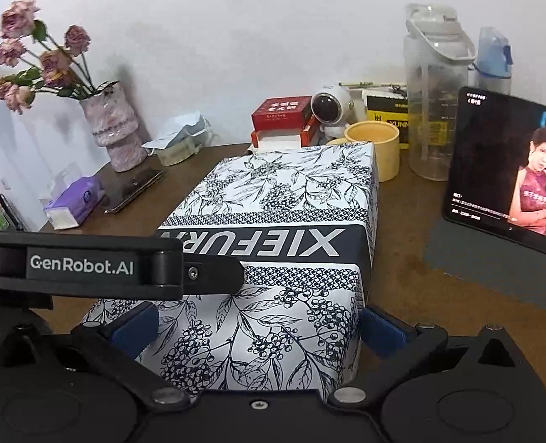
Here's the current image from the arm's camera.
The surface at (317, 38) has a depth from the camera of 0.539 metres.
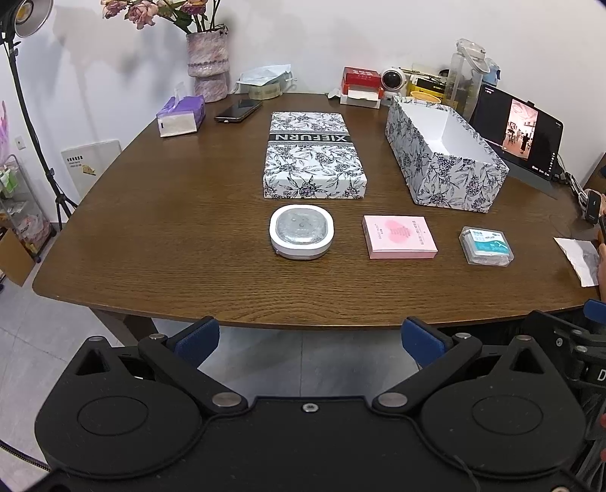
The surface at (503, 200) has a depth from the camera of 0.481 metres.
